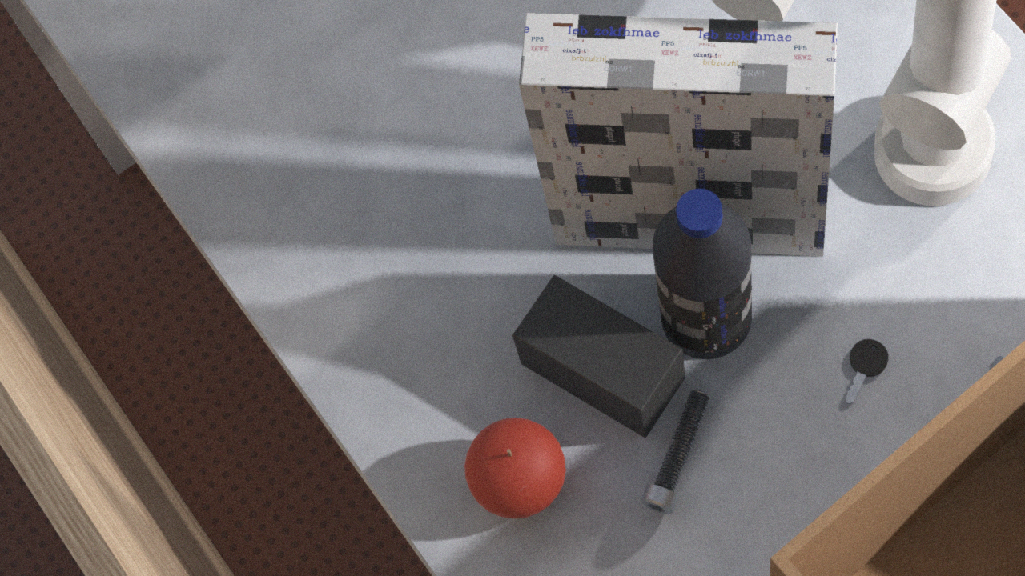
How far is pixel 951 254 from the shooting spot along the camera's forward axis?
1635 mm

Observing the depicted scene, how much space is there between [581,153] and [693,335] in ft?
0.548

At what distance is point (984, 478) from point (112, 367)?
3.624 ft

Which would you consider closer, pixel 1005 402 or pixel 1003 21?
pixel 1005 402

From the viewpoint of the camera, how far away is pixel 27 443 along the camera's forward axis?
1301 mm

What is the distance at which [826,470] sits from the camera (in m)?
1.586

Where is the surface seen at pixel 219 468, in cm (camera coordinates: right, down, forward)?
(-30.6, 18.9, 231.4)

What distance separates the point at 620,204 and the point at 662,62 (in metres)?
0.195

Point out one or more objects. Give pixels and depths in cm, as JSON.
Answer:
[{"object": "box", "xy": [681, 124], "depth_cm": 145.0}, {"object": "bolt", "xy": [676, 456], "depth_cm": 158.2}]

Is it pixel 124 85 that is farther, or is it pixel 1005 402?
pixel 124 85

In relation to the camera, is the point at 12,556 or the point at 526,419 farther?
the point at 12,556

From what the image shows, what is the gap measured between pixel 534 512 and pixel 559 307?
14.7 cm

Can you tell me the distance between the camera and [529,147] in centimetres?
170.1

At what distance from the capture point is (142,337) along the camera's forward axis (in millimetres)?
2376

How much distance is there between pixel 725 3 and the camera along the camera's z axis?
63.97 inches

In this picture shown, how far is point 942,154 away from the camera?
160.3cm

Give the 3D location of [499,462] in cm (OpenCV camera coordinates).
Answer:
(-0.9, 12.2, 154.6)

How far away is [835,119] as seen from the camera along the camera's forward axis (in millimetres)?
1683
